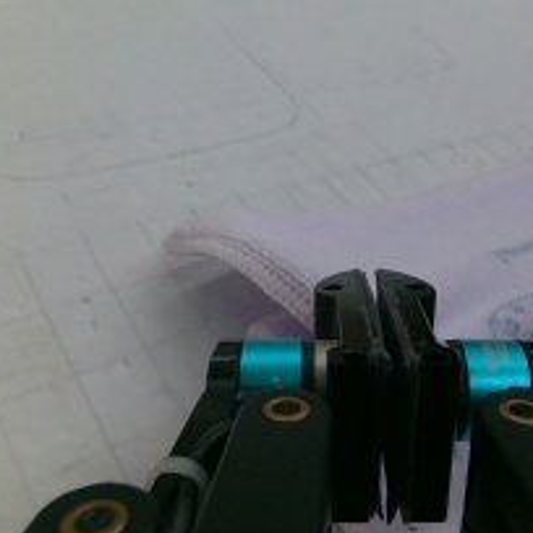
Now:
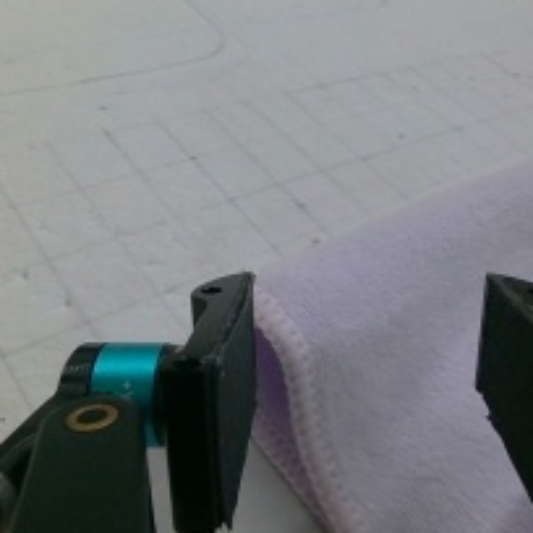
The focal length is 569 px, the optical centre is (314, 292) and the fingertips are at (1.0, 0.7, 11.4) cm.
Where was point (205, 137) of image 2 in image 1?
[284, 216]
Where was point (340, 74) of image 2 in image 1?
[409, 146]
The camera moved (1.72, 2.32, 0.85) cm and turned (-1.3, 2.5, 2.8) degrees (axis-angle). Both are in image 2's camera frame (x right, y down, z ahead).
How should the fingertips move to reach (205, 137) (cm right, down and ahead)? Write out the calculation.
Same point in image 1: (284, 216)
Lens distortion: small
With the camera's turn undone = (284, 216) rotated by (1.3, -2.5, -2.8) degrees = (255, 205)
Shift in y = 205 - 137 = 68 px
Pixels from centre = 205 - 292 = -87 px
Depth = (focal length * move down - pixels from centre * move ahead) / shift = (569 * 2.32 - (-87) * 0.85) / 68 = (1320.08 - (-73.95)) / 68 = 1394.03 / 68 = 20.5 cm
Right of the camera = (x - centre x) * depth / focal length = (205 - 314) * 20.5 / 569 = -3.9 cm
Down from the camera = (y - centre y) * depth / focal length = (137 - 292) * 20.5 / 569 = -5.6 cm
Offset = (right, down, depth) - fingertips = (-3.9, -5.6, 20.5) - (1.0, 0.7, 11.4) = (-4.9, -6.3, 9.1) cm
Between the fingers? no
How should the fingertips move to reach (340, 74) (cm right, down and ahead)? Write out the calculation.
Same point in image 1: (409, 146)
Lens distortion: small
With the camera's turn undone = (409, 146) rotated by (1.3, -2.5, -2.8) degrees = (377, 129)
Shift in y = 129 - 74 = 55 px
Pixels from centre = 129 - 292 = -163 px
Depth = (focal length * move down - pixels from centre * move ahead) / shift = (569 * 2.32 - (-163) * 0.85) / 55 = (1320.08 - (-138.55)) / 55 = 1458.63 / 55 = 26.5 cm
Right of the camera = (x - centre x) * depth / focal length = (340 - 314) * 26.5 / 569 = 1.2 cm
Down from the camera = (y - centre y) * depth / focal length = (74 - 292) * 26.5 / 569 = -10.2 cm
Offset = (right, down, depth) - fingertips = (1.2, -10.2, 26.5) - (1.0, 0.7, 11.4) = (0.2, -10.9, 15.1) cm
Between the fingers? no
